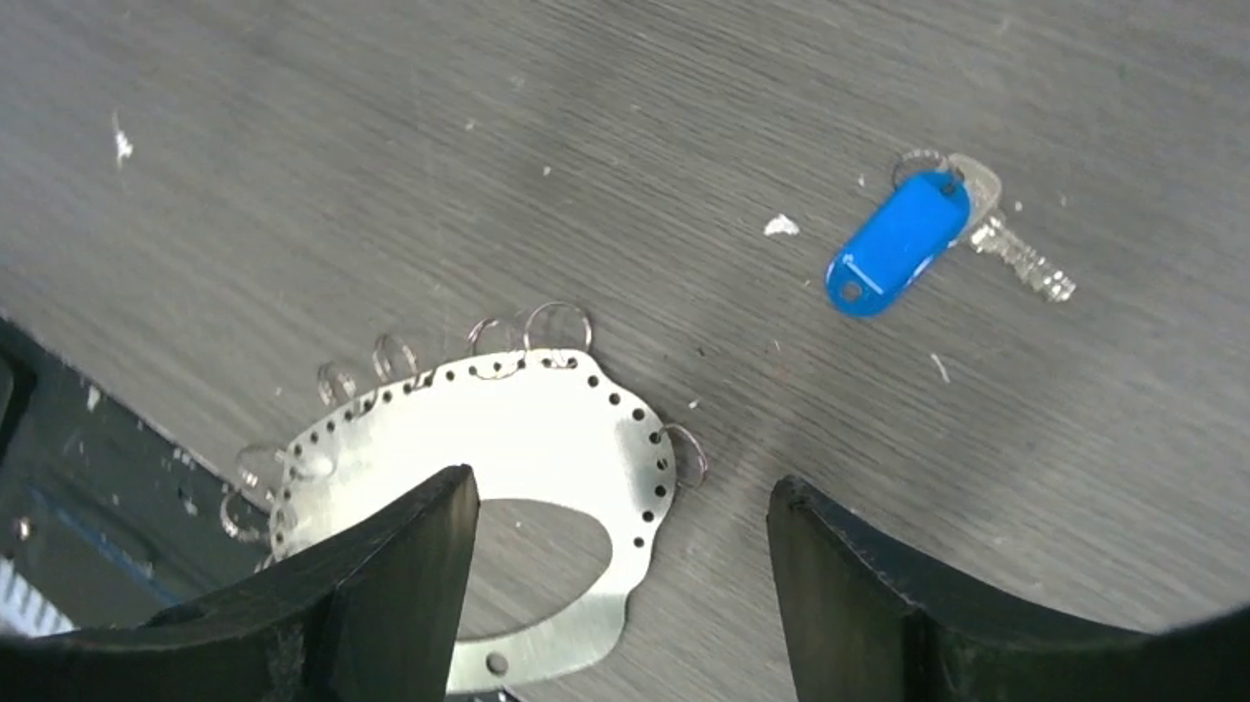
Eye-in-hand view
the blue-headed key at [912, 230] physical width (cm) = 2.1
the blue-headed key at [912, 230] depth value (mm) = 209
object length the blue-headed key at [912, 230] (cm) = 5.0
